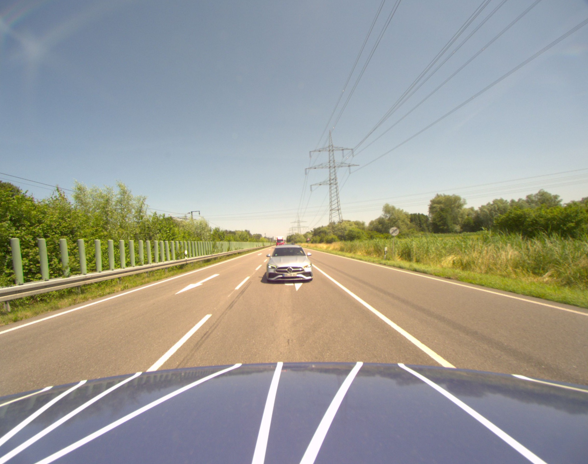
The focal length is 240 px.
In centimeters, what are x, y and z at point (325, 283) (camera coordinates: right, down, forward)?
(122, 205, 929)

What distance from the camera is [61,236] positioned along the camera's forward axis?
363 inches

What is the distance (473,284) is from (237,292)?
8.11 metres

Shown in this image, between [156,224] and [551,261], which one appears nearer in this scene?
[551,261]

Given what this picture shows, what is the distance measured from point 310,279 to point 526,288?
21.6ft

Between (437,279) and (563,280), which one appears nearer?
(563,280)

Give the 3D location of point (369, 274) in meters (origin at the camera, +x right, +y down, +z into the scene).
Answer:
(3.64, 2.07, 11.56)

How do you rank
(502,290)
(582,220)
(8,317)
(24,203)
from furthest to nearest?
(582,220), (24,203), (502,290), (8,317)

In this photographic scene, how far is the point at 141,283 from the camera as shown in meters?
10.0

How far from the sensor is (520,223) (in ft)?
56.8

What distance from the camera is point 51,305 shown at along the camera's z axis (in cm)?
657

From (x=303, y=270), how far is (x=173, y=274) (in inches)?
330

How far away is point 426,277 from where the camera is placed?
10337mm

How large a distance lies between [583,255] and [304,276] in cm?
862

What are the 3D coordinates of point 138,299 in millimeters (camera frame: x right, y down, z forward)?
(-5100, 2213, 7290)

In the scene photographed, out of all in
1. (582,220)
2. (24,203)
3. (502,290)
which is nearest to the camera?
(502,290)

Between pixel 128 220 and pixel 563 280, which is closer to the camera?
pixel 563 280

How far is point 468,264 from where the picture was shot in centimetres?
1089

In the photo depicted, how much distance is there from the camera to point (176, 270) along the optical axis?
48.4ft

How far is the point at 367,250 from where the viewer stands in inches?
937

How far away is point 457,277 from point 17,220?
16.4 meters

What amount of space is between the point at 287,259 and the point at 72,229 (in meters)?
9.31

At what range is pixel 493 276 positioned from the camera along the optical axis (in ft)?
30.7
